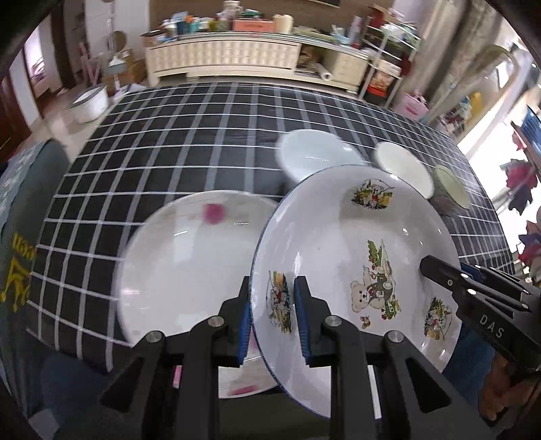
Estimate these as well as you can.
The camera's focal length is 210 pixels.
> Which has the larger depth value, point (x=341, y=192) or the long white cabinet at (x=236, y=57)? Tell me briefly.
That's the long white cabinet at (x=236, y=57).
> The long white cabinet at (x=236, y=57) is how far from point (x=420, y=230)? Tell me briefly.
Approximately 1597 millimetres.
> Depth reading at point (x=396, y=158)? Tell me briefly.
Its depth is about 286 millimetres.
> From the camera's point of view, which is nearer: point (x=299, y=319) or point (x=249, y=160)? Tell me briefly.
Point (x=299, y=319), I think.
> Is point (x=283, y=162) nearer the camera than point (x=240, y=334) is?
no
> How far is point (x=420, y=230) from where the picture was taken? Tell me briefly.
Roughly 147 millimetres.
> Distance of point (x=396, y=158) relative to point (x=249, y=160)? Tell me briefly.
That's roughly 240 millimetres.
